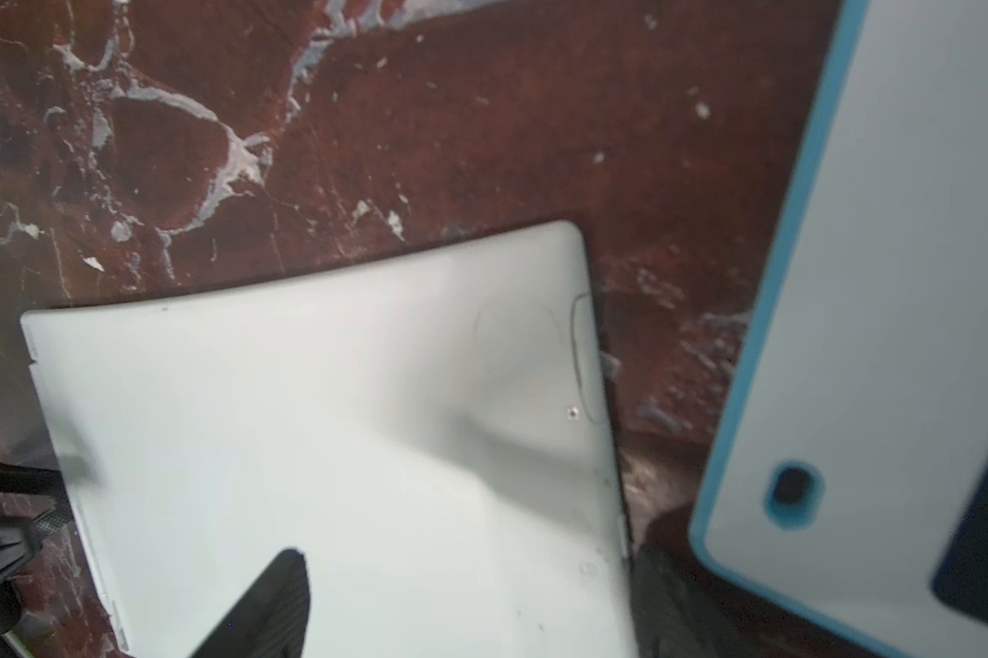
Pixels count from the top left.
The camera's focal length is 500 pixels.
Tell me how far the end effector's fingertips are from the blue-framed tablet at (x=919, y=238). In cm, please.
8.6 cm
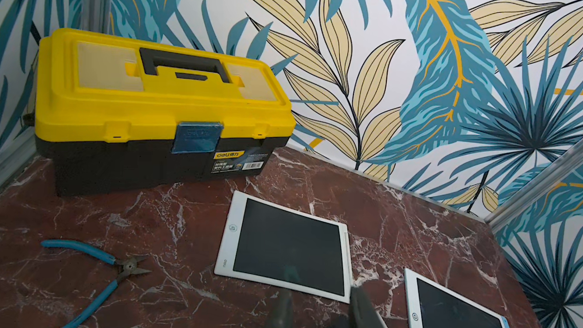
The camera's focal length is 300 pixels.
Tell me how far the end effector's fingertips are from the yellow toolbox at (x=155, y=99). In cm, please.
38.1 cm
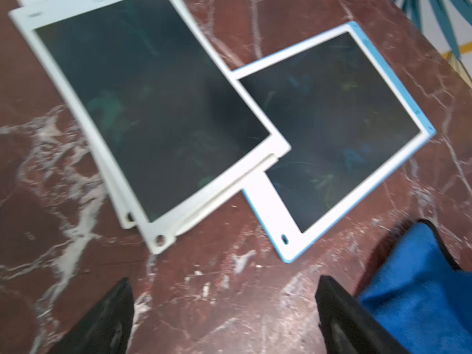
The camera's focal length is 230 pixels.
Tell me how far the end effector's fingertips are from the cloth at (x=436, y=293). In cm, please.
24.4 cm
